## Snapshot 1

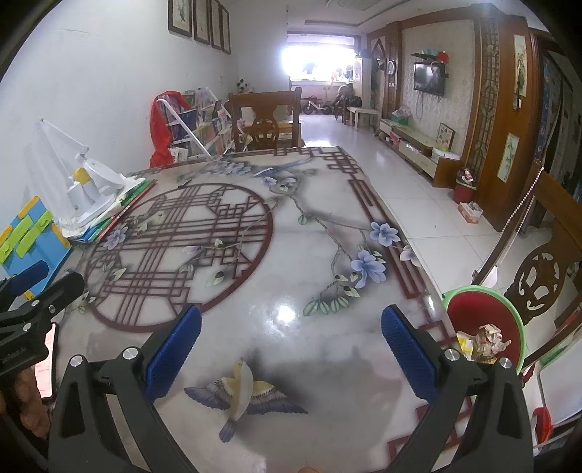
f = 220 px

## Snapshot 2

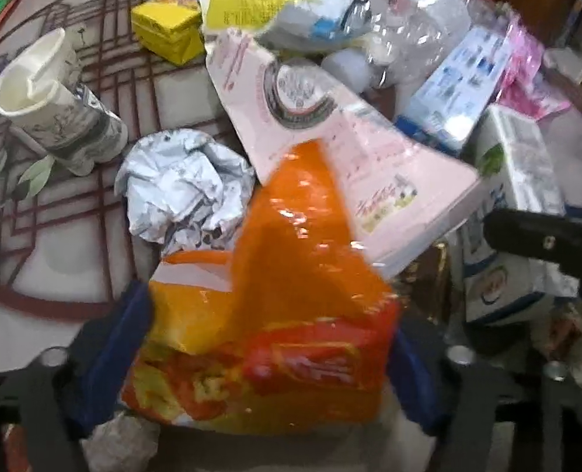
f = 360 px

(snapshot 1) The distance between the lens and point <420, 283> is 28.6 cm.
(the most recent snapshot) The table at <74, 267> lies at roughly 17.1 cm from the camera.
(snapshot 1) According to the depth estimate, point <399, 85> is 281.3 cm from the camera.
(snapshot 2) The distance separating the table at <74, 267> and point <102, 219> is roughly 3.3 cm.
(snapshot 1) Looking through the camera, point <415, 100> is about 255.2 cm away.
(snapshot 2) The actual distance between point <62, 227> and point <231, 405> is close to 15.2 cm.
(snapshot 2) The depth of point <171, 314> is 9.9 cm.
